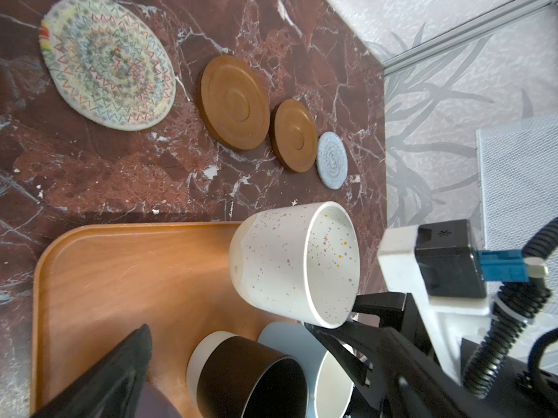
Along the viewing direction, how far away is pixel (x=333, y=396)? ~10.7 inches.
pixel (x=438, y=92) vs pixel (x=542, y=158), which is further away Pixel (x=438, y=92).
checking depth order, pixel (x=75, y=191) or pixel (x=357, y=93) nearer the camera? Pixel (x=75, y=191).
What is the depth value of pixel (x=353, y=53)? ~22.2 inches.
